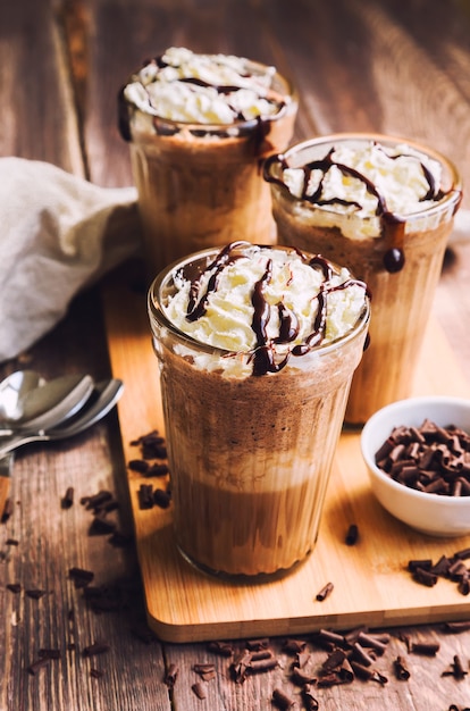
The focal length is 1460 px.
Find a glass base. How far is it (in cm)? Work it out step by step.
Location: (243, 576)
Edges: (182, 557), (298, 569)
Size in pixels = sqrt((298 - 182)^2 + (569 - 557)^2) = 117 px
Physical size: about 4.8 cm
Depth = focal length * physical size / size in pixels = 1460 * 4.8 / 117 = 59.9 cm
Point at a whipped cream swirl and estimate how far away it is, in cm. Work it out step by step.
Location: (266, 303)
Edges: (164, 306), (363, 303)
Size in pixels = sqrt((363 - 164)^2 + (306 - 303)^2) = 199 px
Physical size: about 7.6 cm
Depth = focal length * physical size / size in pixels = 1460 * 7.6 / 199 = 55.8 cm
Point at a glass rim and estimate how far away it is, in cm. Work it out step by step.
Location: (218, 350)
Edges: (148, 298), (366, 327)
Size in pixels = sqrt((366 - 148)^2 + (327 - 298)^2) = 220 px
Physical size: about 8.4 cm
Depth = focal length * physical size / size in pixels = 1460 * 8.4 / 220 = 55.7 cm
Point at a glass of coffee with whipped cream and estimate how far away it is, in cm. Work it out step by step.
Location: (253, 399)
Edges: (242, 578), (262, 247)
Size in pixels = sqrt((262 - 242)^2 + (578 - 247)^2) = 332 px
Physical size: about 12.9 cm
Depth = focal length * physical size / size in pixels = 1460 * 12.9 / 332 = 56.7 cm
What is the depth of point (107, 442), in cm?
67.2
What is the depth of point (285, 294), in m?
0.558
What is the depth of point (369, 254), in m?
0.634
